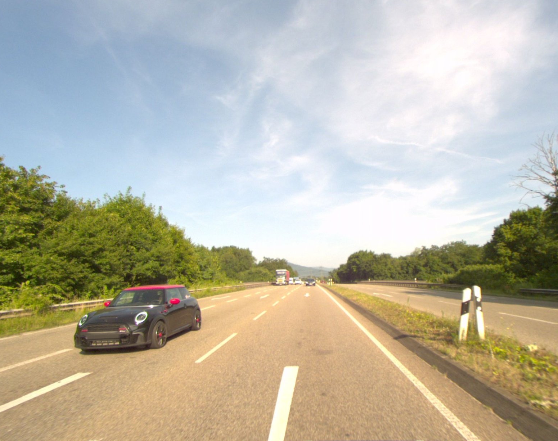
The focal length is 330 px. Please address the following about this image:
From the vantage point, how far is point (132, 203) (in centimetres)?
2727

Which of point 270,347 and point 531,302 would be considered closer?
point 270,347

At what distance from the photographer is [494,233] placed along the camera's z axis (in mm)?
41293

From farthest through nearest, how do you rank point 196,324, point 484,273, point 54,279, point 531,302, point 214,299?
point 484,273, point 214,299, point 531,302, point 54,279, point 196,324

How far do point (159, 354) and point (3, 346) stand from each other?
225 inches

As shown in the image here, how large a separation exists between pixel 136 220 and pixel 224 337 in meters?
19.7

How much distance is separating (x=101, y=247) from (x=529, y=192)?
32.0m

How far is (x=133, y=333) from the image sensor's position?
6.85 meters

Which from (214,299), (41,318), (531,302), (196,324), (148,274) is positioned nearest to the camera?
(196,324)

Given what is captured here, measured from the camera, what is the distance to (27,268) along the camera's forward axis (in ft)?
51.5

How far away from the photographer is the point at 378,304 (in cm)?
1423

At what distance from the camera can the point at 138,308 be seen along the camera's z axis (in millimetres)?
9441

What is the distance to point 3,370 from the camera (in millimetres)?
6735

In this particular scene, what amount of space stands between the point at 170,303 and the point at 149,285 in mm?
20499

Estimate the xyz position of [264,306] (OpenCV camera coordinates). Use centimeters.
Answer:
(-79, 489, 1795)

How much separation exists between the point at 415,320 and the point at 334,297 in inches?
575

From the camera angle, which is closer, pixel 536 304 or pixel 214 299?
pixel 536 304

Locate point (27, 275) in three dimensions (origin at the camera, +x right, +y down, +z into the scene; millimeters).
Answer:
(-11009, 2560, 15369)

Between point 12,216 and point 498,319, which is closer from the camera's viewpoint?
point 498,319

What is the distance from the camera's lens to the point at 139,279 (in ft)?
87.8

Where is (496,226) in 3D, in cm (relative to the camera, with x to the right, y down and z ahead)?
(2838, 80, 4066)

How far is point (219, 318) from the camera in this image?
44.6ft

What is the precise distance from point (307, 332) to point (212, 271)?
3242cm
